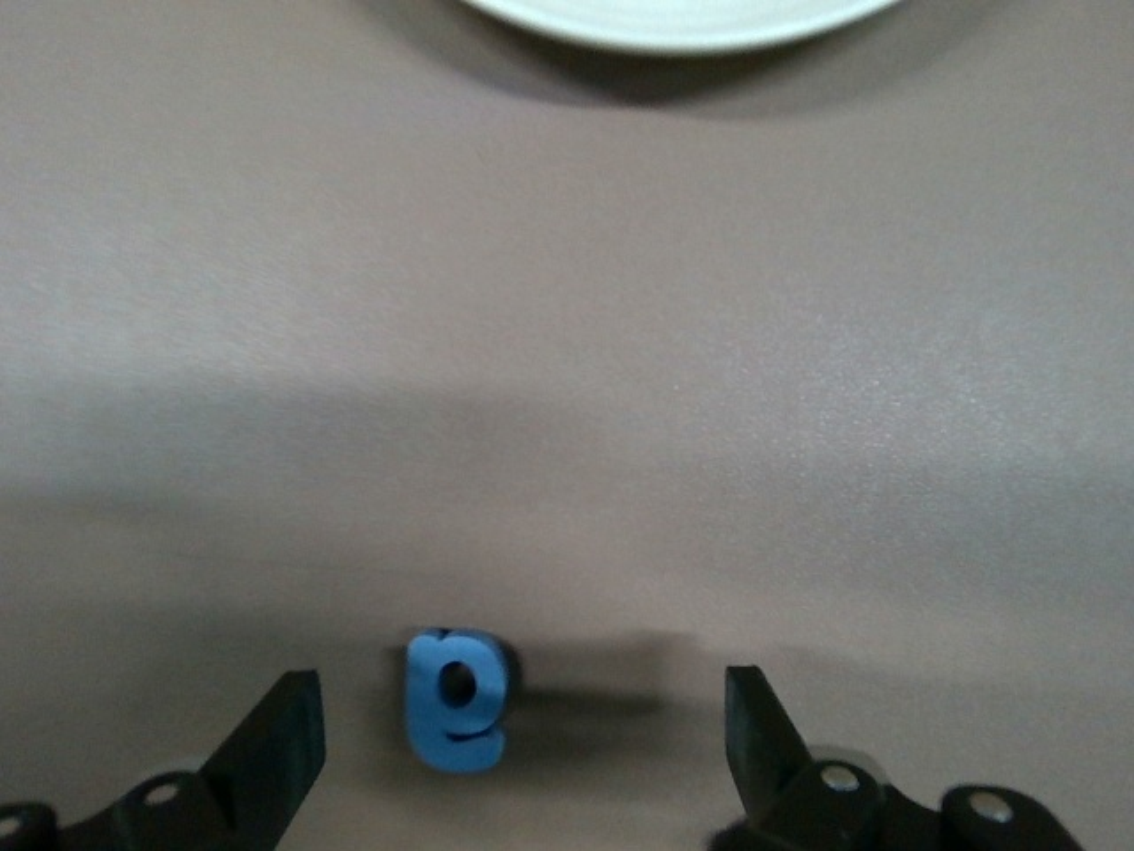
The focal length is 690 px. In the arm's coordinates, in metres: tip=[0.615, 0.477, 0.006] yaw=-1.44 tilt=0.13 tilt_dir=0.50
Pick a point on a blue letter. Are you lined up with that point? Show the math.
Blue letter: pixel (458, 701)
Going straight down, the gripper lands at: (529, 664)
Gap right in the picture ≈ -0.017 m
Gap up in the picture ≈ -0.008 m
Picture right, in the arm's axes = (cos(yaw), sin(yaw)) = (cos(-1.44), sin(-1.44)) = (0.130, -0.991)
Picture up, in the arm's axes = (-sin(yaw), cos(yaw)) = (0.991, 0.130)
Move = gap right × picture right + gap up × picture up = -0.017 × (0.130, -0.991) + (-0.008) × (0.991, 0.130) = (-0.010, 0.016) m
Goal = tip + move = (0.615, 0.477) + (-0.010, 0.016) = (0.605, 0.493) m
Distance to move = √((-0.010)² + 0.016²) = 0.019 m
Lined up (within 0.02 m)? 0.019 < 0.02, so yes
